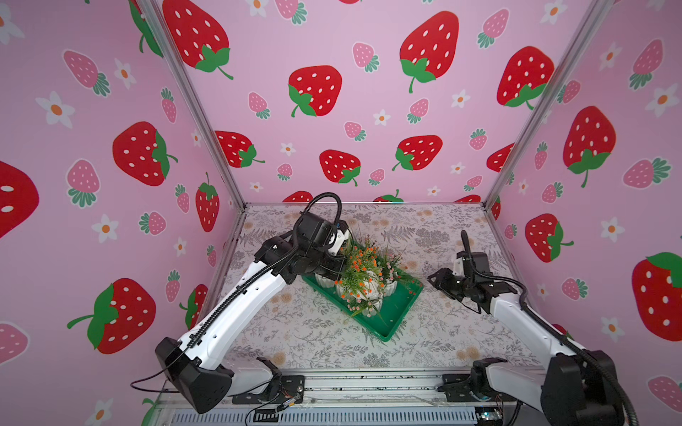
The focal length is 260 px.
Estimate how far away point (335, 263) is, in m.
0.62
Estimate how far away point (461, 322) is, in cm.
88.7
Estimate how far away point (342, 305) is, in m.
0.86
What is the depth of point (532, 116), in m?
0.93
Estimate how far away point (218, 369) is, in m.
0.46
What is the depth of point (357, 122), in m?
0.97
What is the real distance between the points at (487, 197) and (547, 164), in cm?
34.7
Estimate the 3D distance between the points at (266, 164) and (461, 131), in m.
0.80
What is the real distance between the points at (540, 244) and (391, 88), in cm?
75.4
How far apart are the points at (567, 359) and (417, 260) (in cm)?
63.3
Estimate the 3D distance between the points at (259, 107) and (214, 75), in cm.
15.7
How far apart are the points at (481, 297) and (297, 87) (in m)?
0.85
